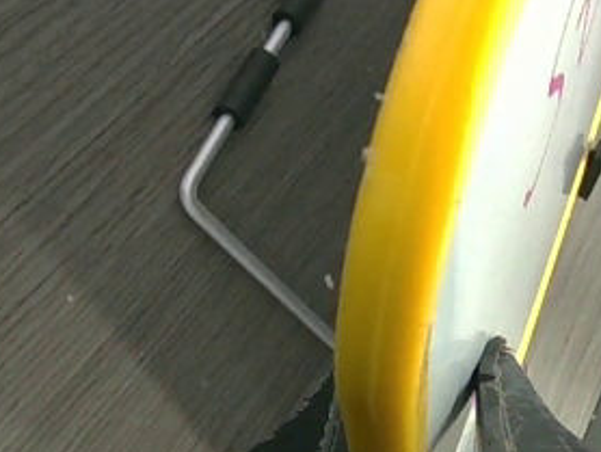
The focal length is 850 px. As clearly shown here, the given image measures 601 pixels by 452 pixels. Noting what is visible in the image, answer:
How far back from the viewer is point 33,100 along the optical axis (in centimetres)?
22.0

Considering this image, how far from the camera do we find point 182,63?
9.97 inches

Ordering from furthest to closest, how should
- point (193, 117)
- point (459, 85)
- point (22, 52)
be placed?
point (193, 117)
point (22, 52)
point (459, 85)

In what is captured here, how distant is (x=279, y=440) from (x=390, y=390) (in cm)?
2.2

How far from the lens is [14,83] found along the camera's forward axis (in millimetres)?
217

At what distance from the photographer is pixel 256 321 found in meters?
0.27

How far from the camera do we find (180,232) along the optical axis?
0.25 metres

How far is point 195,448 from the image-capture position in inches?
9.68

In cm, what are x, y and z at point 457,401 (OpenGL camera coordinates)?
(2.3, -2.6, -12.5)

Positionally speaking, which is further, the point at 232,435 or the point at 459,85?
the point at 232,435

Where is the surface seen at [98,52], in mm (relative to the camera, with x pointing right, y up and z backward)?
(-52, 45, -234)

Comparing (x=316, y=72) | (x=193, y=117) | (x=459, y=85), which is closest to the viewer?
(x=459, y=85)

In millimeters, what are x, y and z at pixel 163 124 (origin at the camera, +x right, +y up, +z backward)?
(-37, 28, -247)

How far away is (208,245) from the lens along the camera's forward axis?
256mm

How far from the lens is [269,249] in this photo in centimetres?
27.2

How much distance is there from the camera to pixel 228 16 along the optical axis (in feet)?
0.88

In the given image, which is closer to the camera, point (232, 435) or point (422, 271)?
point (422, 271)

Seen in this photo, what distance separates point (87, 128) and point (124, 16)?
0.111 ft

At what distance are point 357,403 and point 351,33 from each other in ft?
0.79

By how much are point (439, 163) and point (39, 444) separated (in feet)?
0.55

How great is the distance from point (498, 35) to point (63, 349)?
171 mm

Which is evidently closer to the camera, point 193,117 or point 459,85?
point 459,85

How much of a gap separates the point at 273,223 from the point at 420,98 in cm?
20.2
